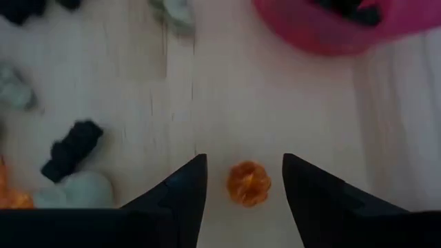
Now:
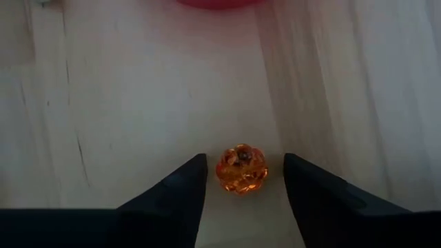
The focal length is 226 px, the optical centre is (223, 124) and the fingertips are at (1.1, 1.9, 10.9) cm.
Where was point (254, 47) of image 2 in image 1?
[348, 89]
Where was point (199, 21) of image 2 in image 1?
[303, 62]
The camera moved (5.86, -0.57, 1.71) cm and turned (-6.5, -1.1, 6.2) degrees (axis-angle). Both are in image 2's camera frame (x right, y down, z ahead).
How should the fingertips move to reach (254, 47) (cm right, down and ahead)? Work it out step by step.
Match in image 1: (348, 89)
Lens distortion: small
Without the rotation = (348, 89) rotated by (6.5, 1.1, -6.2) degrees = (351, 47)
Disparity in x = 351 − 254 = 97 px
Pixels from centre = 351 − 223 = 128 px
Depth = (focal length × move right − pixels from centre × move ahead) ÷ disparity = (226 × 5.86 − 128 × 1.71) ÷ 97 = (1324.36 − 218.88) ÷ 97 = 1105.48 ÷ 97 = 11.4 cm
Right of the camera = (x − centre x) × depth ÷ focal length = (254 − 223) × 11.4 ÷ 226 = 1.6 cm
Down from the camera = (y − centre y) × depth ÷ focal length = (47 − 124) × 11.4 ÷ 226 = -3.9 cm
From the fingertips = (right, down, depth) − fingertips = (1.6, -3.9, 11.4) − (1.1, 1.9, 10.9) = (0.5, -5.8, 0.5) cm
Between the fingers? no
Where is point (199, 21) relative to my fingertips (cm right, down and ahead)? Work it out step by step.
Match in image 1: (303, 62)
Lens distortion: small
Without the rotation = (303, 62) rotated by (6.5, 1.1, -6.2) degrees = (302, 24)
Disparity in x = 302 − 199 = 103 px
Pixels from centre = 302 − 223 = 79 px
Depth = (focal length × move right − pixels from centre × move ahead) ÷ disparity = (226 × 5.86 − 79 × 1.71) ÷ 103 = (1324.36 − 135.09) ÷ 103 = 1189.27 ÷ 103 = 11.5 cm
Right of the camera = (x − centre x) × depth ÷ focal length = (199 − 223) × 11.5 ÷ 226 = -1.2 cm
Down from the camera = (y − centre y) × depth ÷ focal length = (21 − 124) × 11.5 ÷ 226 = -5.2 cm
From the fingertips = (right, down, depth) − fingertips = (-1.2, -5.2, 11.5) − (1.1, 1.9, 10.9) = (-2.3, -7.1, 0.6) cm
Between the fingers? no
